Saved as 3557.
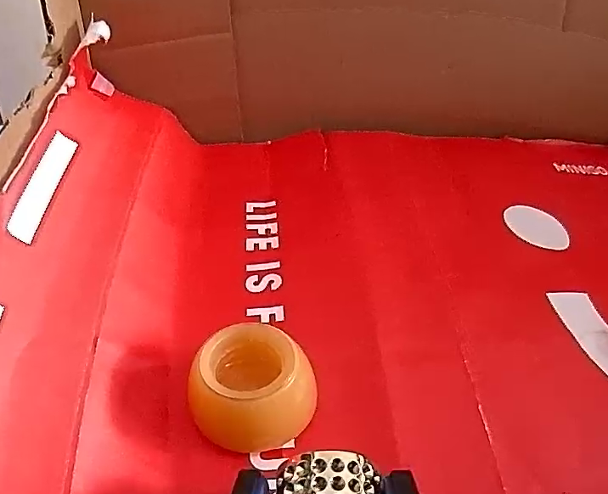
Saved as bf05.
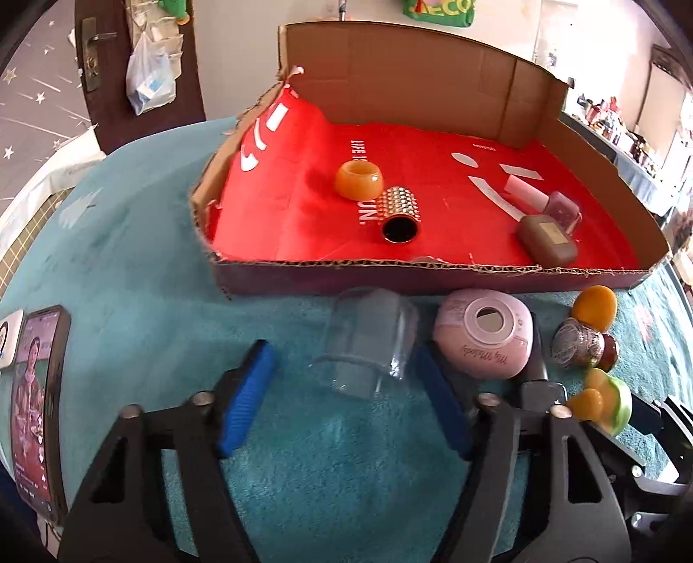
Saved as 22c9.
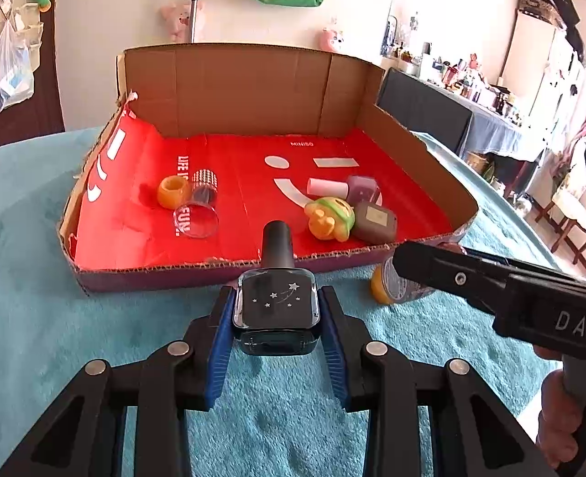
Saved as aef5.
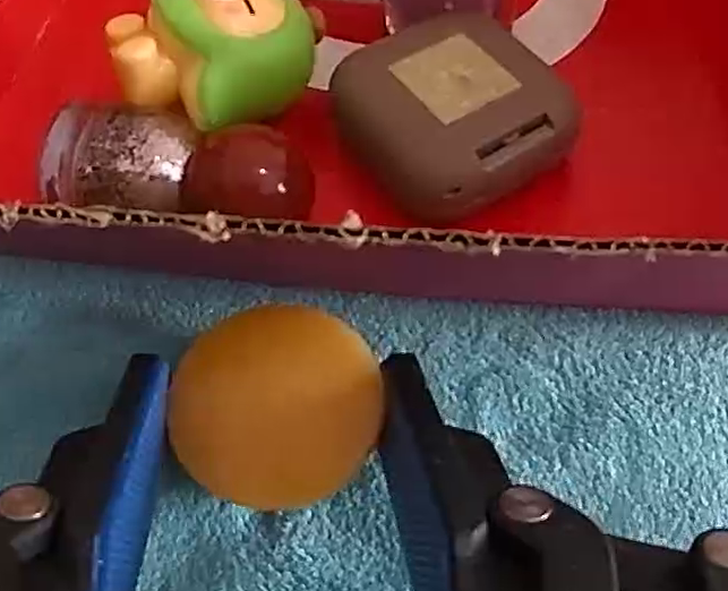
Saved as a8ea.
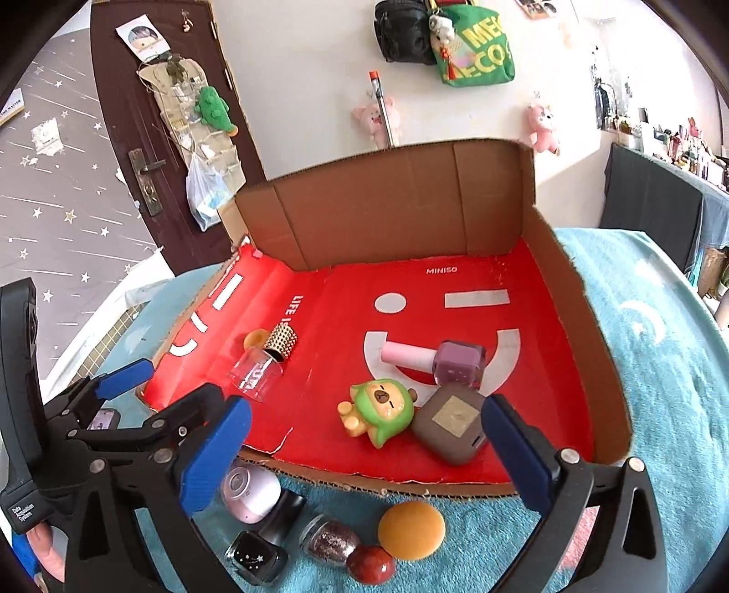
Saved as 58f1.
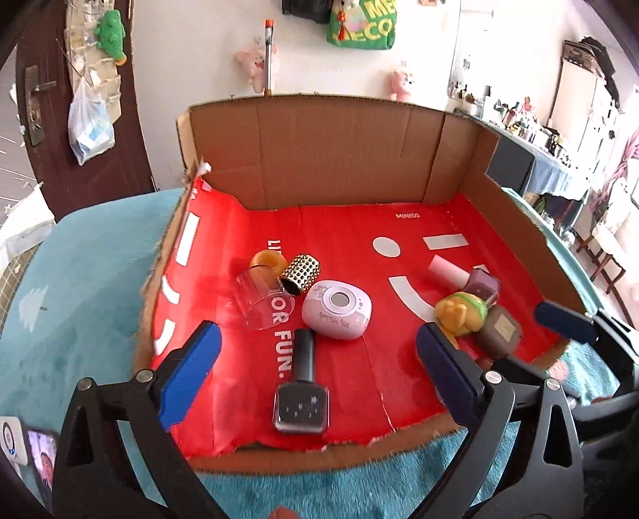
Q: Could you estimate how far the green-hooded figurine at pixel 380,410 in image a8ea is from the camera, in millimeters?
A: 165
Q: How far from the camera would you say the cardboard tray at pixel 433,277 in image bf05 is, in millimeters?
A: 112
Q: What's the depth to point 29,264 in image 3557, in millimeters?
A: 151
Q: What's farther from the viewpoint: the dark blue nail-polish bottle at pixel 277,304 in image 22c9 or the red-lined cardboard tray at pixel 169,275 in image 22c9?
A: red-lined cardboard tray
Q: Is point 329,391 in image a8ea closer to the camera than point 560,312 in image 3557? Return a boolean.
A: false
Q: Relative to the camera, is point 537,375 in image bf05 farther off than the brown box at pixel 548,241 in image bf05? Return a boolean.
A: false
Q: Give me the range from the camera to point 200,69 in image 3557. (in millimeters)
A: 241
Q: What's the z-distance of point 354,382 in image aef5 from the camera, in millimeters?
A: 115
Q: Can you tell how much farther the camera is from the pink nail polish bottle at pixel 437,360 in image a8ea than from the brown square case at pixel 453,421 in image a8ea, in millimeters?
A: 26
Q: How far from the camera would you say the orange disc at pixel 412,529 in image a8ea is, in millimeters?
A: 119
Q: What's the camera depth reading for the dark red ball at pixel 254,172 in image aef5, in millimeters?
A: 133
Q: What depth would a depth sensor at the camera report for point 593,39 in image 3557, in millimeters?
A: 234
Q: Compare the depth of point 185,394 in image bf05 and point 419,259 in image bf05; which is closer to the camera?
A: point 185,394 in image bf05
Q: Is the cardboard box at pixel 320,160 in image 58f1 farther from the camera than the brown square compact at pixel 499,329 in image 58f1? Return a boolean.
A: true
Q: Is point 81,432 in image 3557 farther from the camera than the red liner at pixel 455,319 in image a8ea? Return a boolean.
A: false
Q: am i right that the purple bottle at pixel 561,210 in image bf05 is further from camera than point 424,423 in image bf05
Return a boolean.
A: true
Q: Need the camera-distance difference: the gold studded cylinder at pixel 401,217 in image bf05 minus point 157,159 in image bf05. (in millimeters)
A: -110
